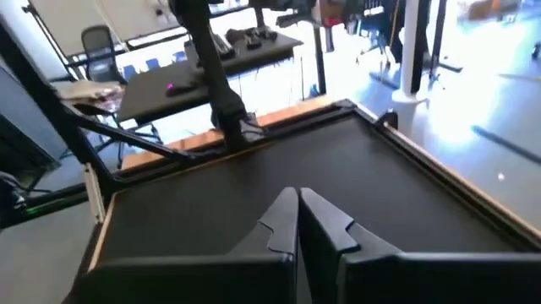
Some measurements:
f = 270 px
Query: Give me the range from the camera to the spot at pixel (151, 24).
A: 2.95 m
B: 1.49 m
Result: A
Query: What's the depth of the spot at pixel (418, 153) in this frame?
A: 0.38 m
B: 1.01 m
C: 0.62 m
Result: C
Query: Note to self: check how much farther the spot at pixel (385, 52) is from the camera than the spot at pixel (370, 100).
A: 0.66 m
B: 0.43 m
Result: A
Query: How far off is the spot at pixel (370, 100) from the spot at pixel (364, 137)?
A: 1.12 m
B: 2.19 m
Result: B
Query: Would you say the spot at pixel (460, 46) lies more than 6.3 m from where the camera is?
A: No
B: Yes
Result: A
